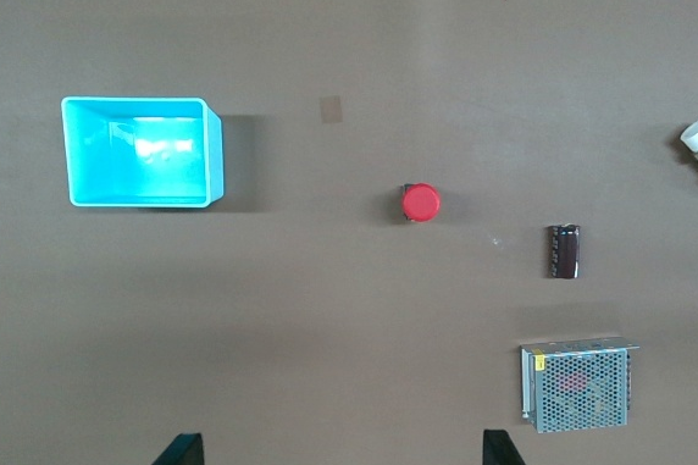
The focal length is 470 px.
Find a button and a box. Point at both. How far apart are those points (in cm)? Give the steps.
Button: at (421, 203), depth ≈ 47.8 cm
Box: at (142, 153), depth ≈ 53.9 cm
Difference across the image ≈ 32.1 cm
Depth difference = 53.9 − 47.8 = 6.1 cm
Straight-line distance = √(difference across the image² + depth difference²) = √(32.1² + 6.1²) = 32.7 cm
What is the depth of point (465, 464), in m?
0.605
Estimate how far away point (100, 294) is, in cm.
56.4
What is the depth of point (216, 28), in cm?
52.0
